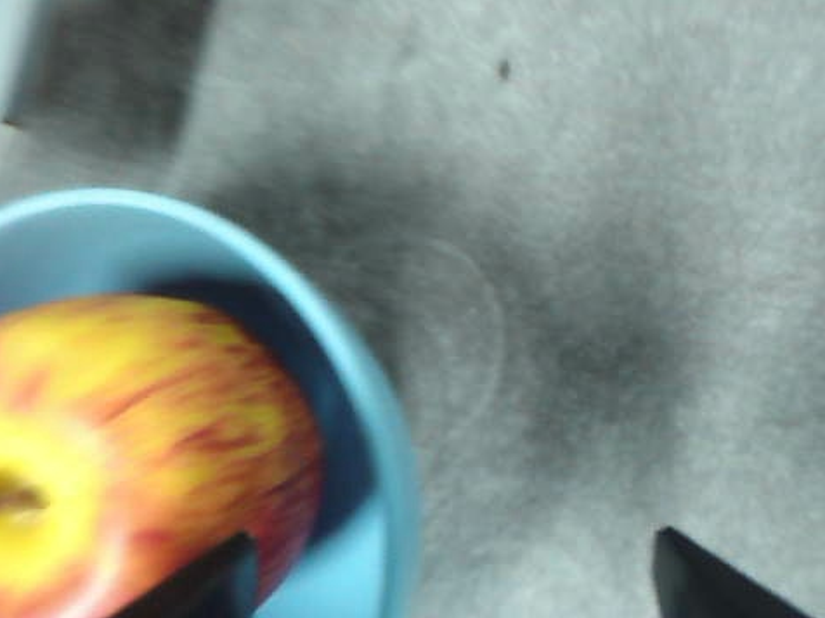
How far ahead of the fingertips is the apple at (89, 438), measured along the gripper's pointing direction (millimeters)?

7 mm

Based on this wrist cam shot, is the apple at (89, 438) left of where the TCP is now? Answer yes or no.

Yes

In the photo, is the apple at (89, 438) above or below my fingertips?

Above

